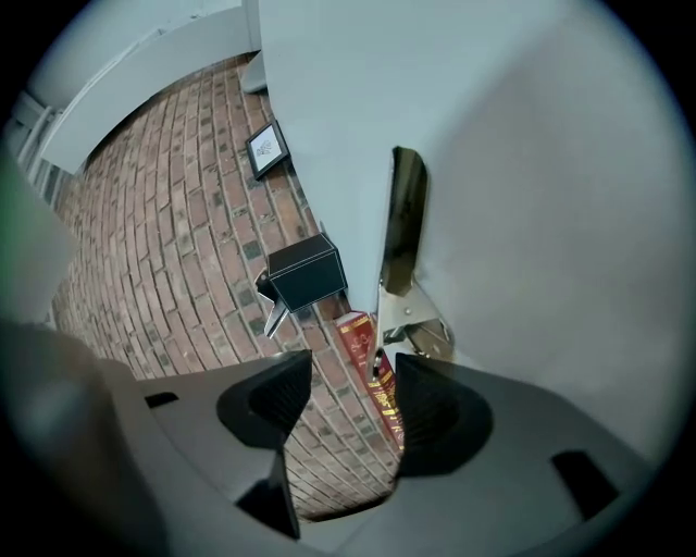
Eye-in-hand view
Relative to the spot at (x=401, y=275), the spot at (x=288, y=283) is further back by 16 cm.
Straight-line distance, the spot at (x=288, y=283) to the spot at (x=401, y=275): 20 cm.
The z-distance from the camera to the spot at (x=222, y=235) is 34 cm.
The spot at (x=305, y=311) sits 38 cm from the camera.
Relative to the camera, the spot at (x=388, y=240) sits at a depth of 7 cm.
